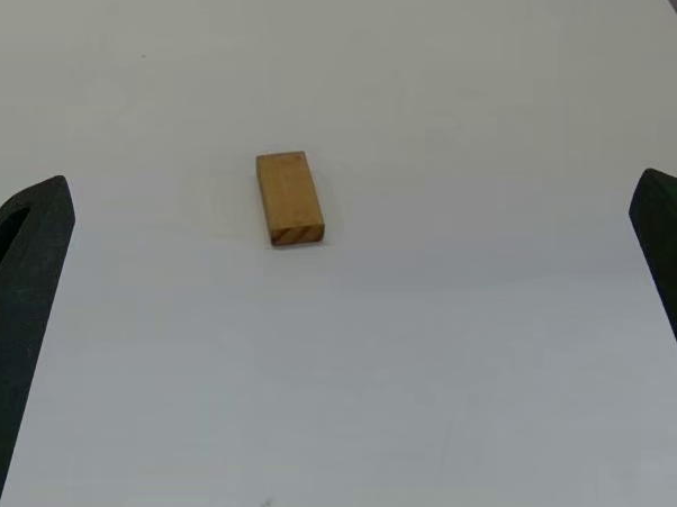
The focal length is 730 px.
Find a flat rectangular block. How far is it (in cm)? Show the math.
Position in the image: (289, 198)
Edge pixels: (262, 204), (317, 193)
Apparent span = √((317 - 262)² + (204 - 193)²) = 56 px
Physical span ≈ 3.1 cm
Depth = focal length × physical span / apparent span = 730 × 3.1 / 56 = 40.4 cm
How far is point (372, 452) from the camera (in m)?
0.315
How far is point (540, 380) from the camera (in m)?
0.341
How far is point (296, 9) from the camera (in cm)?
56.7
